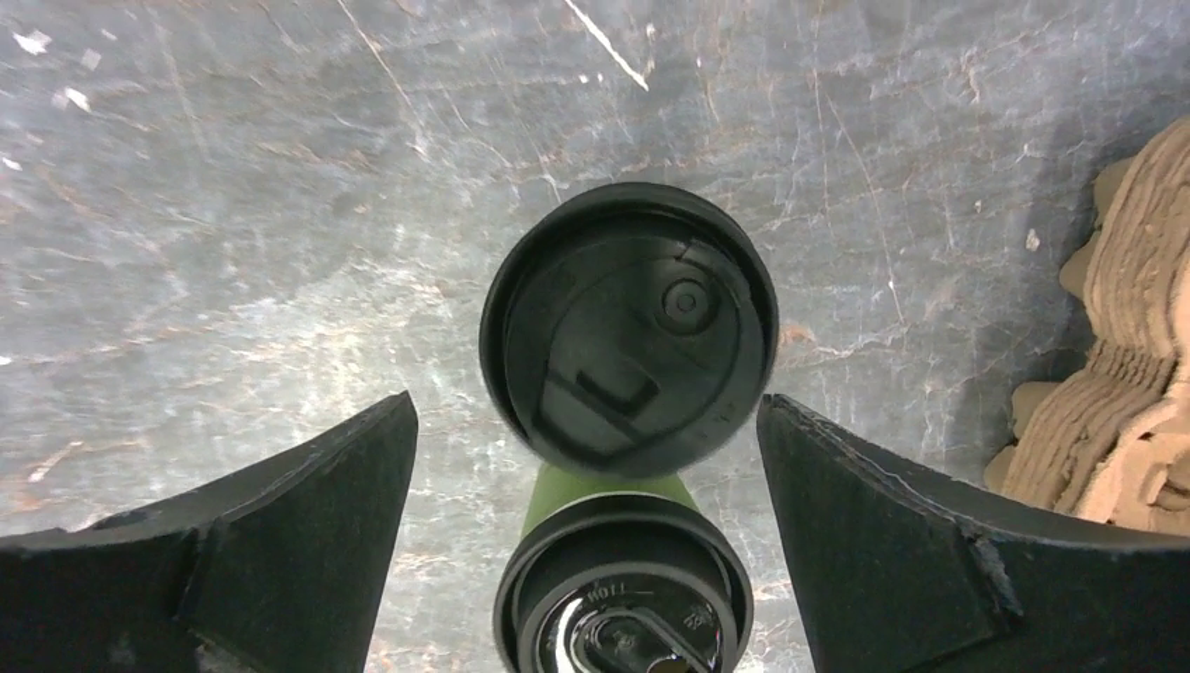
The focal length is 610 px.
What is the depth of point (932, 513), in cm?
7.6
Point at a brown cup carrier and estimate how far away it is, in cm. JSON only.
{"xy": [1096, 463], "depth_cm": 24.0}
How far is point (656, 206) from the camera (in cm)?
16.5
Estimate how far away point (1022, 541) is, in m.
0.060
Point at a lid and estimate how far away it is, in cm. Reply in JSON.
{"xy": [630, 325], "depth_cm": 16.6}
